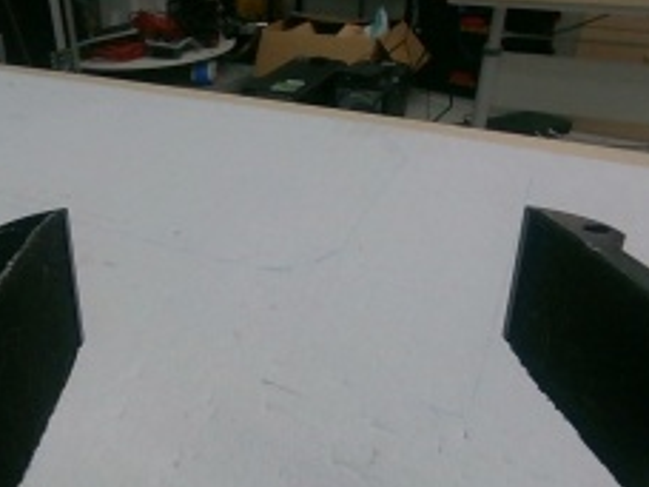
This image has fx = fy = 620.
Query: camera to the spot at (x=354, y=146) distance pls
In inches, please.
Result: 15.7 inches
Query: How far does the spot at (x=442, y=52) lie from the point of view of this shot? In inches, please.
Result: 108.2 inches
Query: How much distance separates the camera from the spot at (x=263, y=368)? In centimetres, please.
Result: 21.2 centimetres
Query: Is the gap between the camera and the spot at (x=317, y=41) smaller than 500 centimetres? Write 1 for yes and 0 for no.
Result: 1
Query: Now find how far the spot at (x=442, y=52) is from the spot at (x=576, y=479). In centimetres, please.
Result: 274.3 centimetres
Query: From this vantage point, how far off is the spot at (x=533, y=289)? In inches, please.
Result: 4.3 inches
